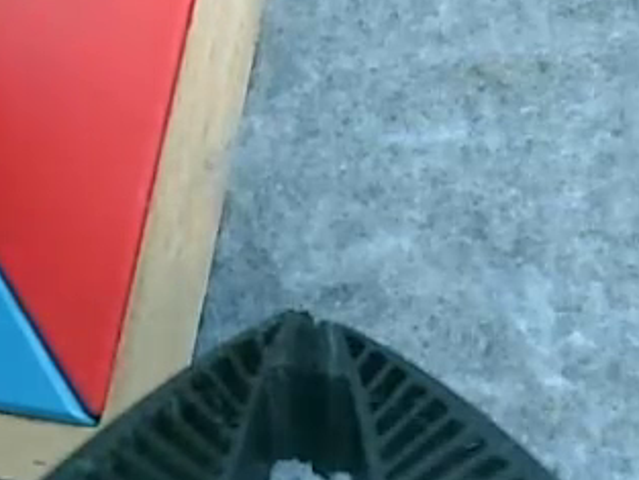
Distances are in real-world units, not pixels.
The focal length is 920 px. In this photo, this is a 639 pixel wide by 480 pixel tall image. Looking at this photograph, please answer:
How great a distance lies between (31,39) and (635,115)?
0.098m

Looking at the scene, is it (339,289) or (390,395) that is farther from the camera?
(339,289)

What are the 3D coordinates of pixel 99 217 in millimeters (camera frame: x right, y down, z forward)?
(-33, -4, 142)

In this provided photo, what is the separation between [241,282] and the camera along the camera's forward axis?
147 mm

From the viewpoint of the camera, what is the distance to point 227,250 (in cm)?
14.8

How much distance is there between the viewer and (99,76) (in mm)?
146

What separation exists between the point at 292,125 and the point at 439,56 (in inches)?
1.06

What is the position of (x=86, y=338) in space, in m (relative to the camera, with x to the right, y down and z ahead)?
(-0.034, 0.014, 0.139)

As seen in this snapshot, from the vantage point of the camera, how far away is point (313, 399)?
0.362 ft

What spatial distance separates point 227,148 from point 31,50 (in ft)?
0.114

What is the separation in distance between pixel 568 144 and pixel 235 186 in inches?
2.14

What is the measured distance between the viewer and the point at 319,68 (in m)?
0.152

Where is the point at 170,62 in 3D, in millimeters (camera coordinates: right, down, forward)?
(-24, -28, 146)

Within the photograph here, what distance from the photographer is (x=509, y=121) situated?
0.148 m

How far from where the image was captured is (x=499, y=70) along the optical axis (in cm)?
14.9

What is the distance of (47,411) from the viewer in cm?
13.8

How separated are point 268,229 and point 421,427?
0.187 feet

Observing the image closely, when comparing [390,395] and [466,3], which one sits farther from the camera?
[466,3]

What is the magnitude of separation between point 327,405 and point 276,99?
0.195 feet

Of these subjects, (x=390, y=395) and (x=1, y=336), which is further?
(x=1, y=336)

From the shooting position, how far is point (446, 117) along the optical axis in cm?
14.9
